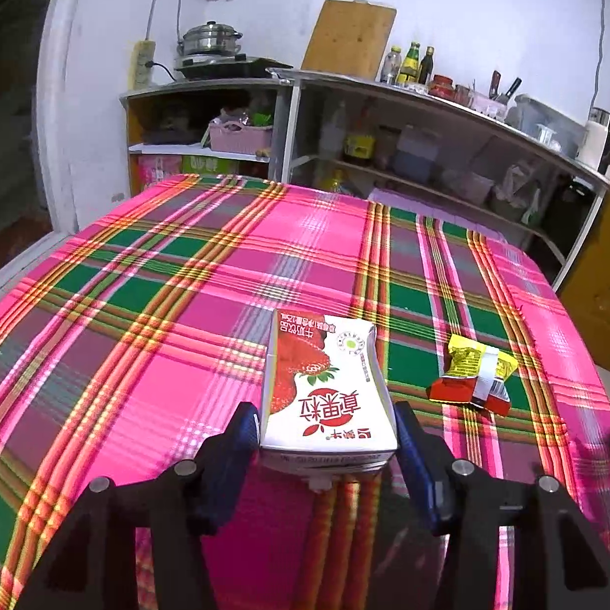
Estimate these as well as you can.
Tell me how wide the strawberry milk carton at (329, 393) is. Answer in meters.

0.049 meters.

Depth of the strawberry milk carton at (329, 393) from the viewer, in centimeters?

11.3 centimeters.

